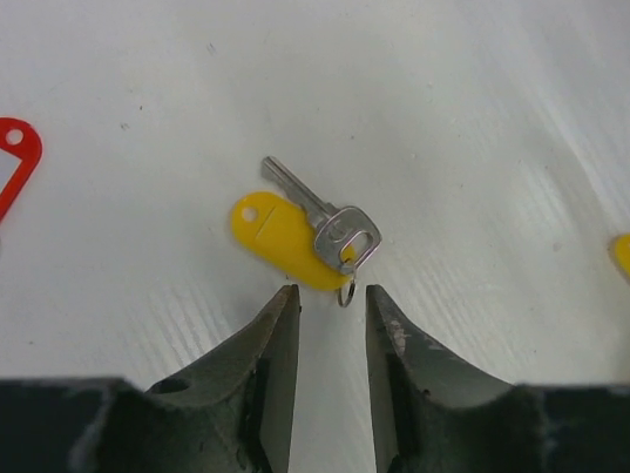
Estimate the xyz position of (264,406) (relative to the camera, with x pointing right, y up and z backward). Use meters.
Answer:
(-0.008, -0.028, -0.076)

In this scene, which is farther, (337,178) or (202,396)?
(337,178)

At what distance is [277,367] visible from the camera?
0.303 ft

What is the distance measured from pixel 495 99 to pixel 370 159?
0.06 meters

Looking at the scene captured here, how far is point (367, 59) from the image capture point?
0.580 feet

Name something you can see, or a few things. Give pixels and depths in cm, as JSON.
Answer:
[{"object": "tabletop", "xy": [485, 61], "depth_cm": 18.0}, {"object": "yellow-tagged key", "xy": [307, 228], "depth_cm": 16.7}]

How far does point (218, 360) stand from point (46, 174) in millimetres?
118

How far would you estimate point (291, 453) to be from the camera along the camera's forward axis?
0.528ft

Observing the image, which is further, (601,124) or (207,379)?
(601,124)

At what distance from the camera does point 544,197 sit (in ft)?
0.58

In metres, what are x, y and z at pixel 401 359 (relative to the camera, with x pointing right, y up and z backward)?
(0.016, -0.023, -0.086)

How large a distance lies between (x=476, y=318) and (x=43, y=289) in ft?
0.51

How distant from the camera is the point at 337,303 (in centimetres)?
16.7

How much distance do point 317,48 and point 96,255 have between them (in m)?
0.11

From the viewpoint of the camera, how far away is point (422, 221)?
17.2 cm

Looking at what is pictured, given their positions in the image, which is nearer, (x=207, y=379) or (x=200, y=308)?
(x=207, y=379)

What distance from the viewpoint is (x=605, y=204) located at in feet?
0.58

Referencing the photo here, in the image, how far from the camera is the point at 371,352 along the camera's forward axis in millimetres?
118
